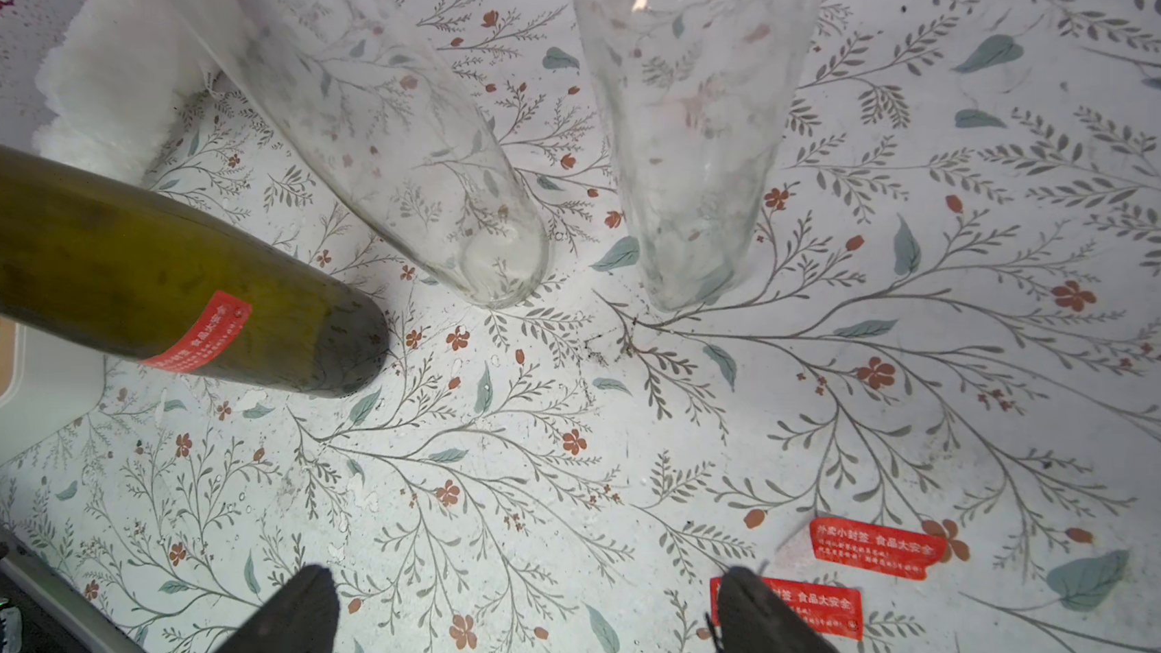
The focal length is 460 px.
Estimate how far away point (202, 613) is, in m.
0.339
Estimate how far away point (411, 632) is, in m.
0.286
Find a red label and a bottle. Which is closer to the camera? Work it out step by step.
Red label: at (227, 312), depth ≈ 22.1 cm
Bottle: at (81, 254), depth ≈ 17.9 cm
Compare the depths: 17.9 < 22.1
Closer: bottle
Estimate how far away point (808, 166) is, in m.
0.278
